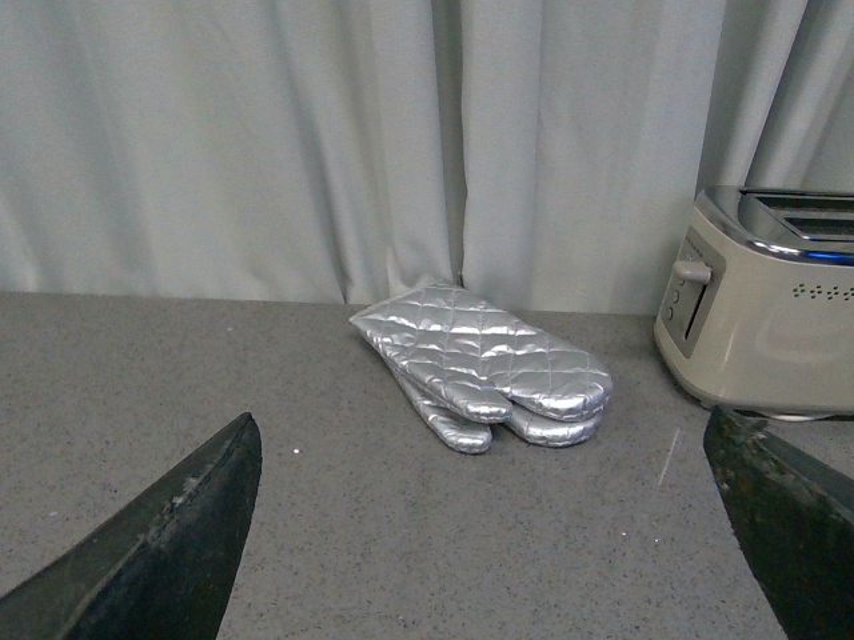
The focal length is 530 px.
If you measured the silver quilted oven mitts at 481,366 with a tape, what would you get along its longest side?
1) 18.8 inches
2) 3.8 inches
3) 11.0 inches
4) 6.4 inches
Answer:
3)
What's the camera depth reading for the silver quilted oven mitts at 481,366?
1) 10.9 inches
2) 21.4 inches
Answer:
2)
